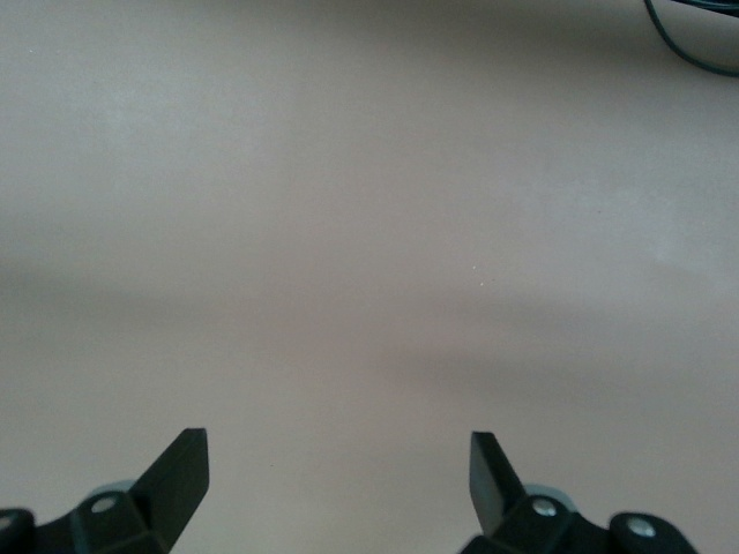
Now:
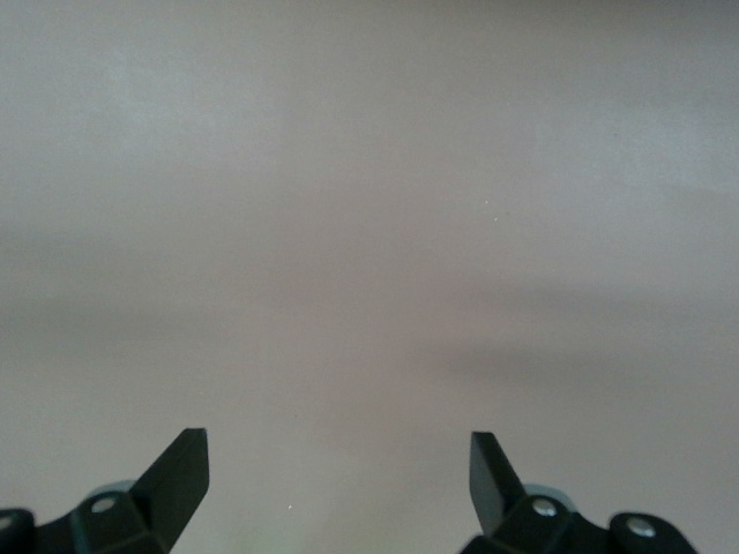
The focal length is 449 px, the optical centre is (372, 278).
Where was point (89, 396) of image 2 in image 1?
[57, 438]
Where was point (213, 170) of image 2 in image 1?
[205, 218]
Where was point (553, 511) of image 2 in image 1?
on the gripper
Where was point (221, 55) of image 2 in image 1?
[222, 108]
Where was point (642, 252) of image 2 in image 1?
[619, 323]
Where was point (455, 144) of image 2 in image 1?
[447, 211]
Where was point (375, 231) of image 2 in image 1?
[364, 289]
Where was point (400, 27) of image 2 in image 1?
[401, 95]
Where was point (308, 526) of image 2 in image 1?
out of view
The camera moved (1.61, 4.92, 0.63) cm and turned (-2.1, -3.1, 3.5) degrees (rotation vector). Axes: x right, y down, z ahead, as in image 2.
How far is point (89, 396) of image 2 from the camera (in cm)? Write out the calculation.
Match in image 1: (57, 438)
Lens distortion: small
Without the rotation = (57, 438) rotated by (2.1, 3.1, -3.5) degrees = (105, 432)
Shift in y = 432 - 396 = 36 px
Pixels from centre = 432 - 278 = 154 px
Depth = (focal length * move down - pixels from centre * move ahead) / shift = (449 * 4.92 - 154 * 0.63) / 36 = (2209.08 - 97.02) / 36 = 2112.06 / 36 = 58.7 cm
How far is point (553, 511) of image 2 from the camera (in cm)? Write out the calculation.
Match in image 1: it moves with the camera, so can't triangulate
Depth ~ 10.1 cm
